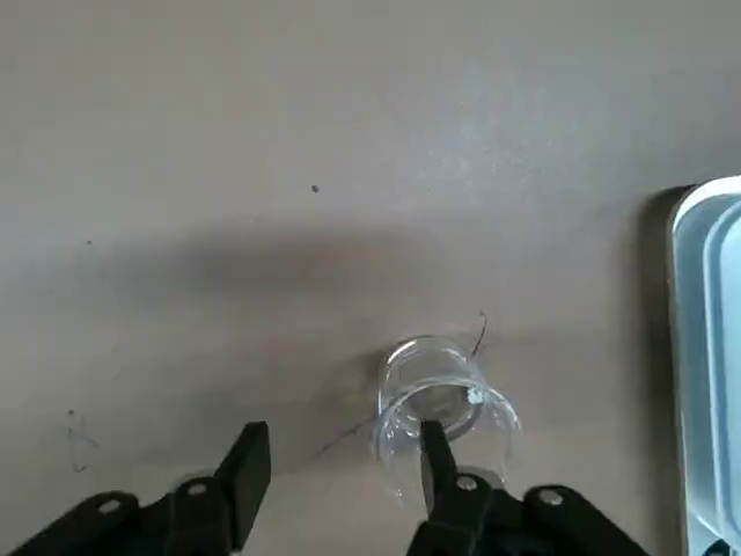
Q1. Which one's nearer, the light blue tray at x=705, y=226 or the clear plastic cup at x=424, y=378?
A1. light blue tray

